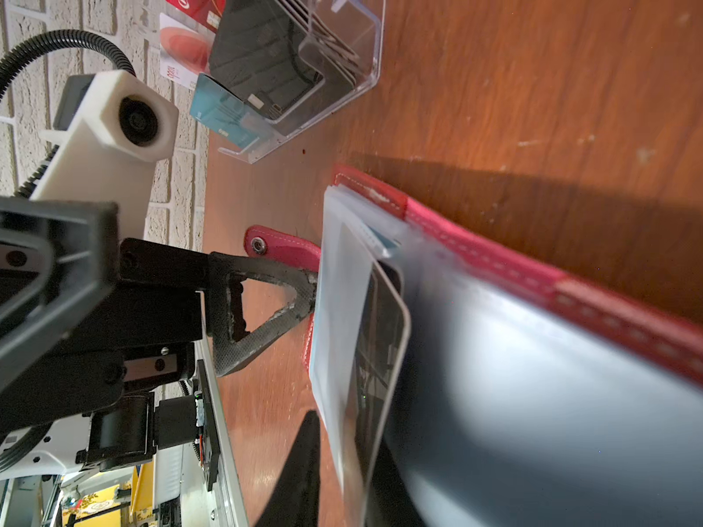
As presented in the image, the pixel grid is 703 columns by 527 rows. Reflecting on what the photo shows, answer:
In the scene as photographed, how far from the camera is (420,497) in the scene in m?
0.092

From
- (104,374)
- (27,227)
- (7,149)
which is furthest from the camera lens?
(7,149)

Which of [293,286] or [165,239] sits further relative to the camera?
[165,239]

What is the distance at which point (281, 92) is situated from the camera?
153 millimetres

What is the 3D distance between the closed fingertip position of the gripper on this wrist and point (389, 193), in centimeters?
7.6

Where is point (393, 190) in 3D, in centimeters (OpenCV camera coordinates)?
(1.4, -2.5, 10.7)

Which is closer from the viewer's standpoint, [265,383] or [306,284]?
[306,284]

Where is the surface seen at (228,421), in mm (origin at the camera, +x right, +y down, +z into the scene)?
(-145, 172, 343)

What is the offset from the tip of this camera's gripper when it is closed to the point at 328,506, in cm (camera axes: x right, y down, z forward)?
(-0.6, 6.1, 5.0)

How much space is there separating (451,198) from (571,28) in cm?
4.2

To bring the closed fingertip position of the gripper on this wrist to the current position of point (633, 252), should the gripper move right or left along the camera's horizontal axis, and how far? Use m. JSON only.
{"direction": "right", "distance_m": 0.056}

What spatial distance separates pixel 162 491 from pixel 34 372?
976 millimetres

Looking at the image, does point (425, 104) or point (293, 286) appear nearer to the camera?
point (425, 104)

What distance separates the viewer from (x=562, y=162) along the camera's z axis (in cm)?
6.5

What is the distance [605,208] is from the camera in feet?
0.194

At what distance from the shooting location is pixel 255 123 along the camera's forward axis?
194mm

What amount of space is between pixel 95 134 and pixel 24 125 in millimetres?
579

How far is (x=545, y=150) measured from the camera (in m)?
0.068

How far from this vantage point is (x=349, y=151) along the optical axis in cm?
13.7

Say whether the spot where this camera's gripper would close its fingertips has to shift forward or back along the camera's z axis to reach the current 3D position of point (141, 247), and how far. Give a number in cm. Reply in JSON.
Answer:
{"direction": "forward", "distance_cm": 4.2}

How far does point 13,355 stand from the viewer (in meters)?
0.058

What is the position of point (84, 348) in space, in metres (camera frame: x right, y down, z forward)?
(-0.106, 0.031, 0.113)

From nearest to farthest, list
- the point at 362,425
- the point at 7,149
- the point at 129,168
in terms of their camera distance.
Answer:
the point at 362,425, the point at 129,168, the point at 7,149

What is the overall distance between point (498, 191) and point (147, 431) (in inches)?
19.95

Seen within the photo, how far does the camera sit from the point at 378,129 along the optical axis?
118 millimetres

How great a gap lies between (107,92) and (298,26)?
3.56 inches
